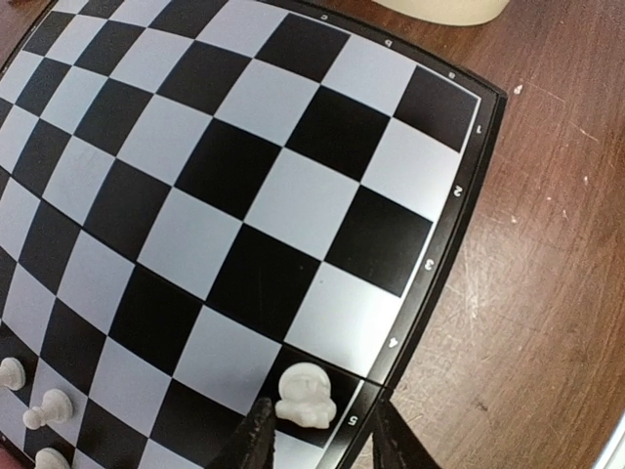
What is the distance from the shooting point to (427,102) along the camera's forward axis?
124mm

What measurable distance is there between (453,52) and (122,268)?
0.189 metres

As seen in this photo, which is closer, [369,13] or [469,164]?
[469,164]

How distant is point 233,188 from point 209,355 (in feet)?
0.202

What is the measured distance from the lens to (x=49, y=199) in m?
0.111

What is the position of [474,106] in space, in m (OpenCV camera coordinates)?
(0.067, -0.060, 0.126)

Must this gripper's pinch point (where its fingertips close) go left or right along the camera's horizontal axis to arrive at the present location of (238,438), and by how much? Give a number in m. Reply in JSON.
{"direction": "left", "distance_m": 0.021}

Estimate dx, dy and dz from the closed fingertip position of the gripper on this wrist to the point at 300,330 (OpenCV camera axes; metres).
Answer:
(-0.009, -0.023, 0.019)

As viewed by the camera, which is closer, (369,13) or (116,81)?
(116,81)

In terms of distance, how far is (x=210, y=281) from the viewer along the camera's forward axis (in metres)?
0.112

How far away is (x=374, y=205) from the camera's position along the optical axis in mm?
118

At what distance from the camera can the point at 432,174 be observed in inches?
4.76

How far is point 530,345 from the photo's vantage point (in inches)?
5.21

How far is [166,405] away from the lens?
0.106 m

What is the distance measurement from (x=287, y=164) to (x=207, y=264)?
0.152 feet

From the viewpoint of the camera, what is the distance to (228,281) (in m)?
0.113

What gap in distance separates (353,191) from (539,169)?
106 millimetres

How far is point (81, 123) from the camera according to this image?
0.115 metres

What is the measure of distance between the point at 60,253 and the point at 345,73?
0.468ft

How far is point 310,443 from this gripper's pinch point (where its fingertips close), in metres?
0.028

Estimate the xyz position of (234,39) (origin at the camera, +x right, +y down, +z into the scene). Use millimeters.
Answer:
(-38, -90, 122)

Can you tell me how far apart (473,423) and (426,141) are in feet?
0.422

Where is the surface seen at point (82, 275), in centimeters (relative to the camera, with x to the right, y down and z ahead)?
(-9.7, 1.3, 10.9)

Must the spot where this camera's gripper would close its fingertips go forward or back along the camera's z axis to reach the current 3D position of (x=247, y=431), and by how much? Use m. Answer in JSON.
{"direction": "back", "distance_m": 0.021}

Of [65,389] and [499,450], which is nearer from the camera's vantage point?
[65,389]
